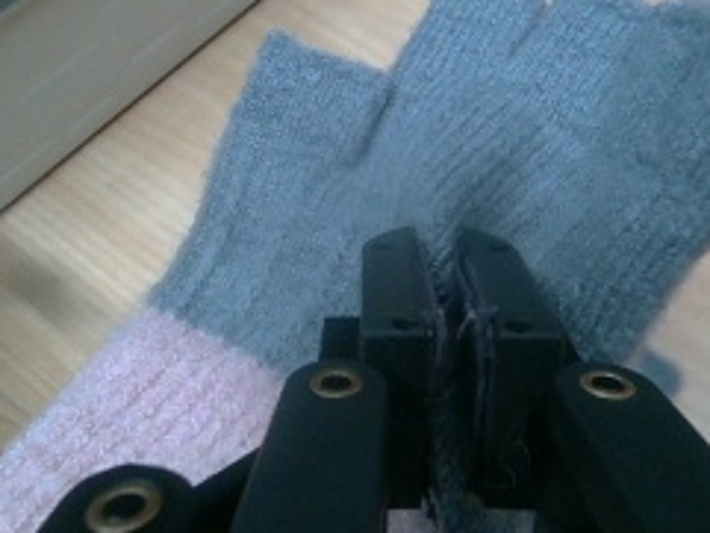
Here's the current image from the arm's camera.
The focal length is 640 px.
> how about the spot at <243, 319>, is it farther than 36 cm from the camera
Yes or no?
no
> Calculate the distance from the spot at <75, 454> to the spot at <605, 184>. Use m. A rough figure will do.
0.12
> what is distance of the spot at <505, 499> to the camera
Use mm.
80
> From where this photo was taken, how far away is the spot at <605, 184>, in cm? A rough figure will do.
11
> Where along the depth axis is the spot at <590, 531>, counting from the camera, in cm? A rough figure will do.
7
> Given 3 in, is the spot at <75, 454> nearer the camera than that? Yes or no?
no
